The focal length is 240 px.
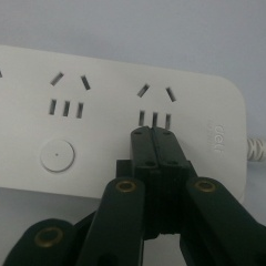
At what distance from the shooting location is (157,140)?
0.283 feet

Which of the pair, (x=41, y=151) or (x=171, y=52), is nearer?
(x=41, y=151)

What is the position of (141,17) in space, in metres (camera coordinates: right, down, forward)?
(0.006, -0.079, 0.164)

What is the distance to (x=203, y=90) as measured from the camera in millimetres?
121

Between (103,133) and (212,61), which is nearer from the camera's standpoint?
(103,133)

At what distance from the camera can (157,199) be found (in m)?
0.075

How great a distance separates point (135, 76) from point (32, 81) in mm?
49

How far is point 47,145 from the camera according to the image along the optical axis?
104 mm

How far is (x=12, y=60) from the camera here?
0.112 metres

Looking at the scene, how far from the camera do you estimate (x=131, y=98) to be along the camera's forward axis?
115 mm

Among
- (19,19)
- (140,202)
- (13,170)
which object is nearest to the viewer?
(140,202)

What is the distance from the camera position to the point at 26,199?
5.02 inches

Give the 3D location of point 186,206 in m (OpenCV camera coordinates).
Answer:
(0.015, 0.021, 0.070)

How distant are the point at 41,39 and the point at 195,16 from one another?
0.107 m

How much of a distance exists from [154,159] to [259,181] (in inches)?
4.04

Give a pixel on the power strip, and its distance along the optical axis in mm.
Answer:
(27, 66), 112 mm

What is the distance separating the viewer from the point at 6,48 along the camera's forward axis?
11.3 cm

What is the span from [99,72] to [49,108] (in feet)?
0.096
